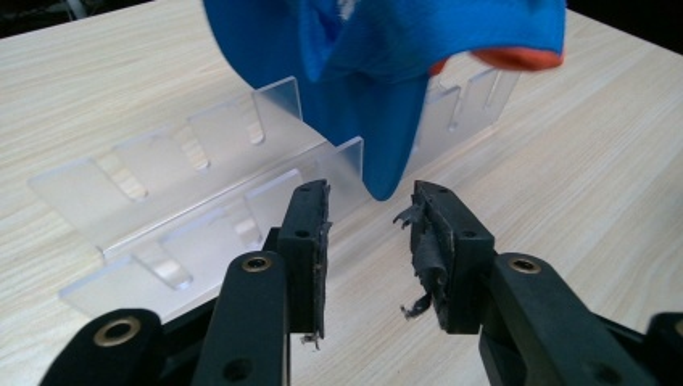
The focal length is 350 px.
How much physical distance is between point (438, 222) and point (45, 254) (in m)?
0.24

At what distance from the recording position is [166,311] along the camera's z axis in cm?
17.9

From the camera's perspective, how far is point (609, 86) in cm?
33.0

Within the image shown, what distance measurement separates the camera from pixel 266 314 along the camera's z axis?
0.186ft

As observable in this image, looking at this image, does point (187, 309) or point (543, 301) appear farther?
point (187, 309)

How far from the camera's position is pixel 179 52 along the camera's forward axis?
344 millimetres

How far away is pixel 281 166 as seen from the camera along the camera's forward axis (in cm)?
25.2

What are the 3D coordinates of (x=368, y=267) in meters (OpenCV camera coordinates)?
(0.016, 0.045, 0.211)

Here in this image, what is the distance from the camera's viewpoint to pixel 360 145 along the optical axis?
184mm

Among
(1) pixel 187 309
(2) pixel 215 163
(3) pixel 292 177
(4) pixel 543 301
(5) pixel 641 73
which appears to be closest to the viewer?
(4) pixel 543 301

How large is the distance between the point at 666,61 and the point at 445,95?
32.0cm

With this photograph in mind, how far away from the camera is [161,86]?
1.021 ft

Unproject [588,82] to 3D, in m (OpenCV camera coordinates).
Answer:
(0.237, -0.106, 0.333)

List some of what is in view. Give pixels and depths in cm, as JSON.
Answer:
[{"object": "rack", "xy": [186, 209], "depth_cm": 22.6}]

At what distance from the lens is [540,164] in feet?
0.87

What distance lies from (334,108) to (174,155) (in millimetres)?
93

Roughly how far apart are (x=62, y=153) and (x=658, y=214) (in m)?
0.43

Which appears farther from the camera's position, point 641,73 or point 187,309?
point 641,73
